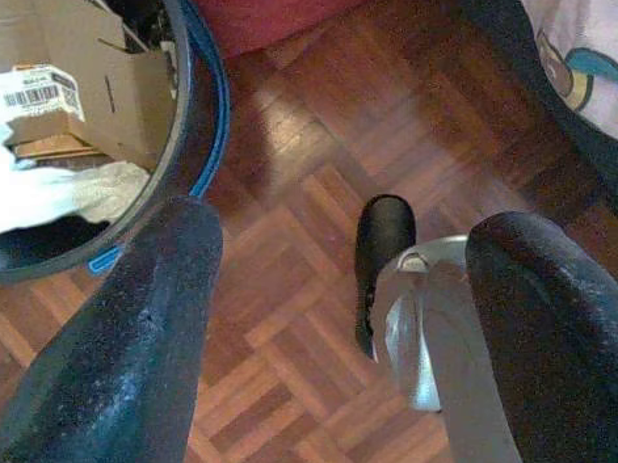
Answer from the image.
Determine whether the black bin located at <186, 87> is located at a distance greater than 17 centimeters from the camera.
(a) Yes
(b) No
a
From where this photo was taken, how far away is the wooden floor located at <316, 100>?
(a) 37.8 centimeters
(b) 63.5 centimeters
b
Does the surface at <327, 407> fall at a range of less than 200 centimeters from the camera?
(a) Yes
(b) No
a
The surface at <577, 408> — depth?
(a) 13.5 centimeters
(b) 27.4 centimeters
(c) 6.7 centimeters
c
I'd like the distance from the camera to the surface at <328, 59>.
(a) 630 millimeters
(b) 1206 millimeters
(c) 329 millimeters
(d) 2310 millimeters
a
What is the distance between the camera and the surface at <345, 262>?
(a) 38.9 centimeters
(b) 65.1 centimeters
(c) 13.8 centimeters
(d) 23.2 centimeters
b
